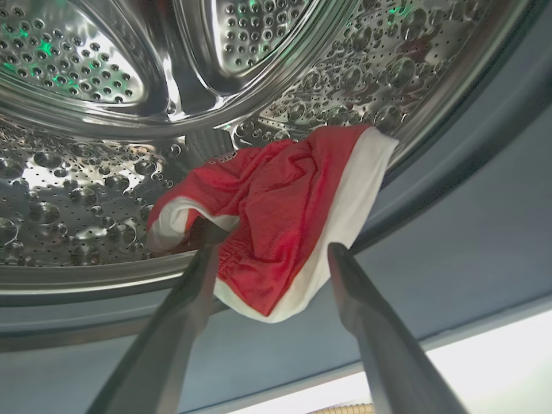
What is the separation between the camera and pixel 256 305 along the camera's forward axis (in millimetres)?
138

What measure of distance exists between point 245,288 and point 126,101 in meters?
0.279

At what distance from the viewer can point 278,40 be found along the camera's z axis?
309 millimetres

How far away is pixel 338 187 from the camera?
5.88 inches

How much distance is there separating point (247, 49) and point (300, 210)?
0.234 meters

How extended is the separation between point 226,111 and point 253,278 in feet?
0.850

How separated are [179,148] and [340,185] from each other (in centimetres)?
24.1

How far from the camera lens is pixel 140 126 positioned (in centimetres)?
32.6

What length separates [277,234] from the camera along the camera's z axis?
0.500 ft

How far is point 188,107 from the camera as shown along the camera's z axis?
33.2 centimetres

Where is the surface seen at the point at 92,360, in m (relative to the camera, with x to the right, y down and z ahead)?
(-0.092, 0.077, 0.136)

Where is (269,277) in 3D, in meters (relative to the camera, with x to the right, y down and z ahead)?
(-0.003, 0.035, 0.141)

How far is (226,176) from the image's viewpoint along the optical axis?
0.699 feet

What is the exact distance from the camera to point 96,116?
0.306 meters

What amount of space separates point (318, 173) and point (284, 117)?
0.184m

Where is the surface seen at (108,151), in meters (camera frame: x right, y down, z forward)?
(-0.186, -0.061, 0.306)

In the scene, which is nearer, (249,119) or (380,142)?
(380,142)

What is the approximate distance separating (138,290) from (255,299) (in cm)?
7.2

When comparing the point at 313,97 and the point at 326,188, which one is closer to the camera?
the point at 326,188

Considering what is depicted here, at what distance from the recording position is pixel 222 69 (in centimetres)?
31.2

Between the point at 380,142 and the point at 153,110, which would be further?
the point at 153,110
